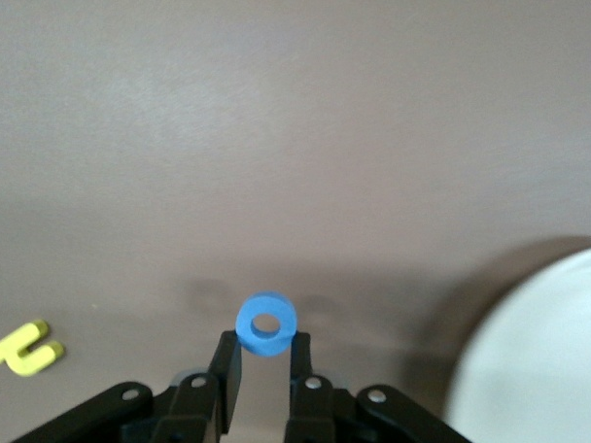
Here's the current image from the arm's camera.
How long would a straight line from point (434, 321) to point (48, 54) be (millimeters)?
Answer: ~251 millimeters
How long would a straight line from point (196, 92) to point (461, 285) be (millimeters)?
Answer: ~176 millimeters
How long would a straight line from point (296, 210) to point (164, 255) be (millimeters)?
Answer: ~75 millimeters
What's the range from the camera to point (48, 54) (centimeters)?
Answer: ~19.5 centimeters
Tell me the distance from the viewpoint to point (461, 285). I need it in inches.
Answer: ~8.1 inches
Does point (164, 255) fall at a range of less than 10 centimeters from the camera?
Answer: no
